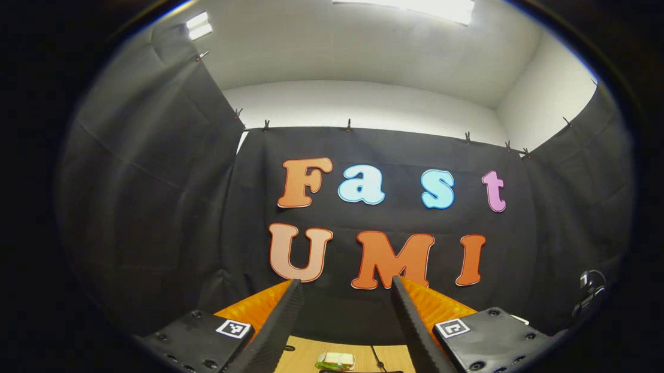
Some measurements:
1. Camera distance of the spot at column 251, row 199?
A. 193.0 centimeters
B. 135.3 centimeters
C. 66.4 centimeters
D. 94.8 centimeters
D.
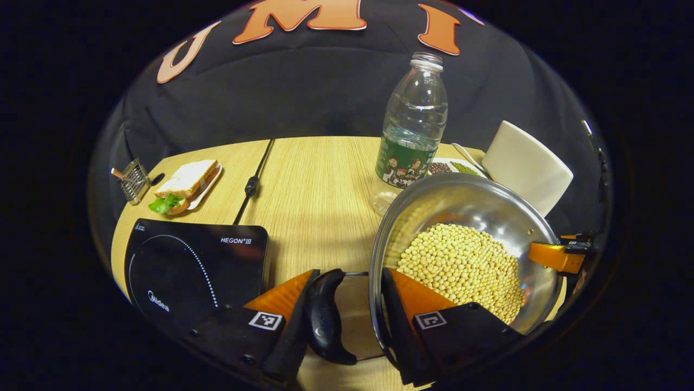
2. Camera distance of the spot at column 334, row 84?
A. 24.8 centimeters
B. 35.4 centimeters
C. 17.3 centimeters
B.
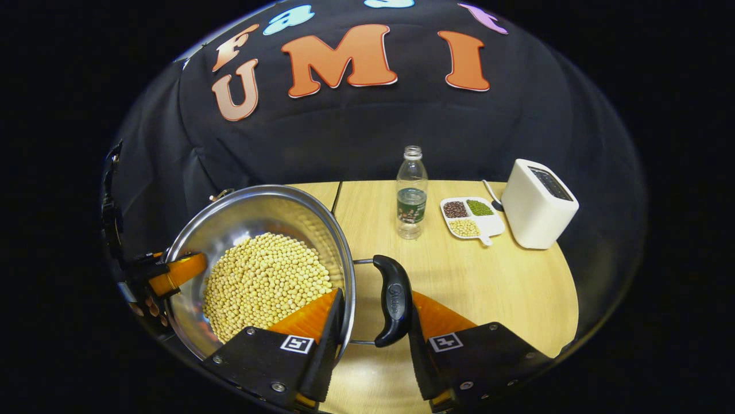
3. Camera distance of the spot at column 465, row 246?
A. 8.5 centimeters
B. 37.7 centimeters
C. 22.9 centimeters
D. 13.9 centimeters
B.
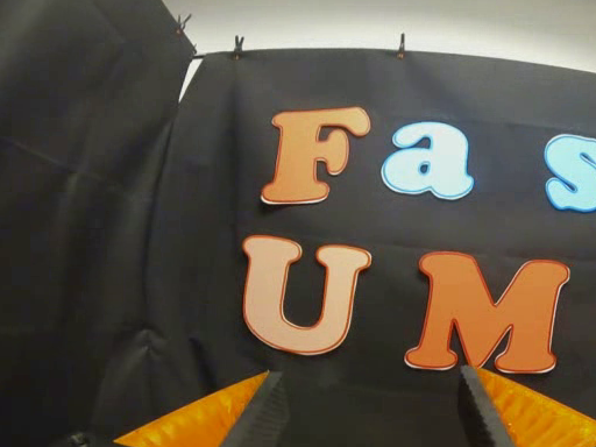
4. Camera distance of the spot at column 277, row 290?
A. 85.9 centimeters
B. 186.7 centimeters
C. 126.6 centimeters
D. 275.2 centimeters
A.
